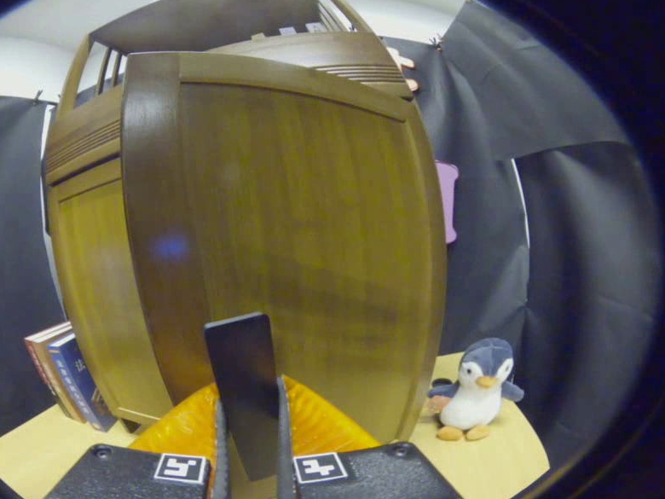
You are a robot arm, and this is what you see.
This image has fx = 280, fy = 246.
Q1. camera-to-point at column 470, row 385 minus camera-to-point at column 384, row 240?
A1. Subtracting the depth of the point at column 384, row 240 from that of the point at column 470, row 385 gives 14.9 cm.

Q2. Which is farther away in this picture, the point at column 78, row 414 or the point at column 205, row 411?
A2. Measured from the camera, the farther of the point at column 78, row 414 and the point at column 205, row 411 is the point at column 78, row 414.

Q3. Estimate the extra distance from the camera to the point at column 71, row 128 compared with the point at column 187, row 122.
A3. The depth of the point at column 71, row 128 minus the depth of the point at column 187, row 122 comes out to 11.1 cm.

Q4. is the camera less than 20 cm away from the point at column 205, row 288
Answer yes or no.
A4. yes

